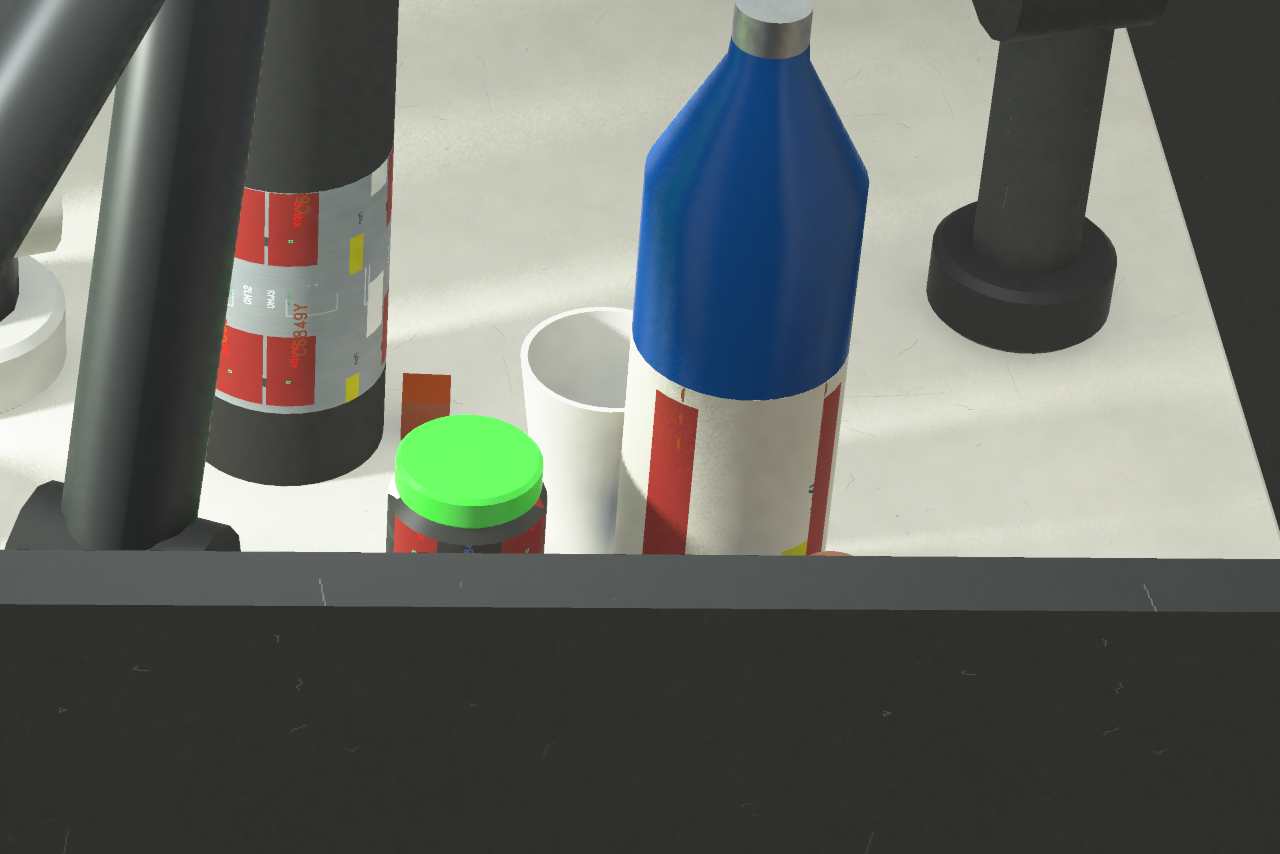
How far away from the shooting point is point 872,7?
2165mm

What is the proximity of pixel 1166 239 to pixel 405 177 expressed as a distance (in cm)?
37.2

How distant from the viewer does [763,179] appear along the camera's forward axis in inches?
61.99

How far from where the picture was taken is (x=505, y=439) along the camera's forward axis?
1.676 meters

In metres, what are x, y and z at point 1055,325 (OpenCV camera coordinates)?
(0.193, -0.047, 1.915)

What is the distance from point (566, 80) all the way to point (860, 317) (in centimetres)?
23.8

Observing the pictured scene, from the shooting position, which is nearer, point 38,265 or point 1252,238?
point 38,265

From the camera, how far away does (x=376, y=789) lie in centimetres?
99.9

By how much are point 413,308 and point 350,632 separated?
962 millimetres

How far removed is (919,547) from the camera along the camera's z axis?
1808 millimetres

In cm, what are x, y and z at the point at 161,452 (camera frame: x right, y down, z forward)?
(-17.9, 1.0, 154.5)

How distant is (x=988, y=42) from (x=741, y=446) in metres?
0.565

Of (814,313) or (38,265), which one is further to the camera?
(38,265)

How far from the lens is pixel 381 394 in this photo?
5.986ft

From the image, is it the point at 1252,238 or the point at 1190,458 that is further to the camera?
the point at 1252,238

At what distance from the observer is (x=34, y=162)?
1.339 meters

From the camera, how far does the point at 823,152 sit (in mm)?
1583

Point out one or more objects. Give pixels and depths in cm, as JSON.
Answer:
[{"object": "bottle", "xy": [743, 306], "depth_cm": 159.8}]
